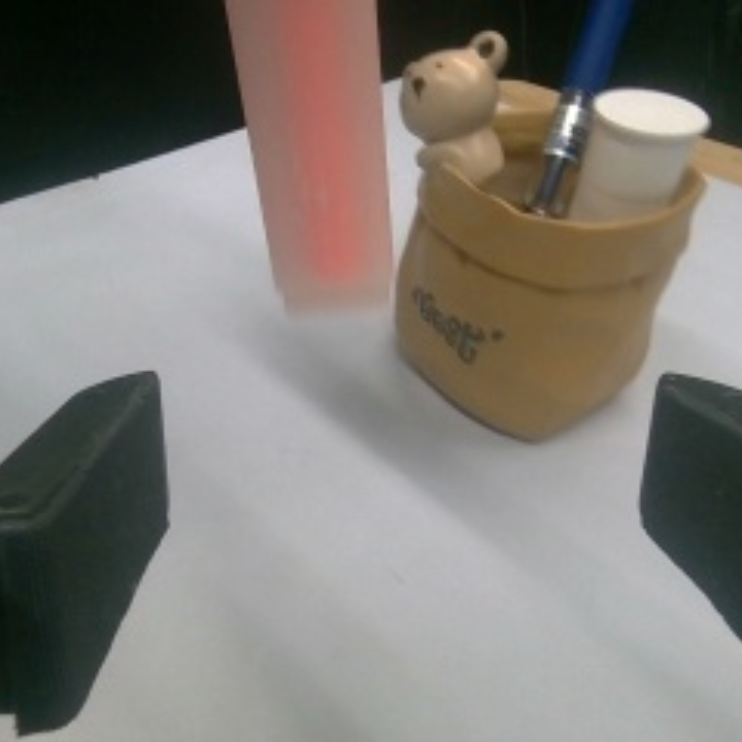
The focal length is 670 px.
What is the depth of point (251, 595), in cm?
17.4
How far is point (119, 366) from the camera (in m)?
0.243
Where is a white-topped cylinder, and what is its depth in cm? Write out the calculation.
Location: (638, 146)
Edge pixels: (585, 148), (684, 170)
Size in pixels = √((684 - 585)² + (170 - 148)²) = 101 px
Real size ≈ 2.5 cm
Depth = focal length · real size / size in pixels = 670 · 2.5 / 101 = 16.6 cm
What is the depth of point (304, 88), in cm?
11.7
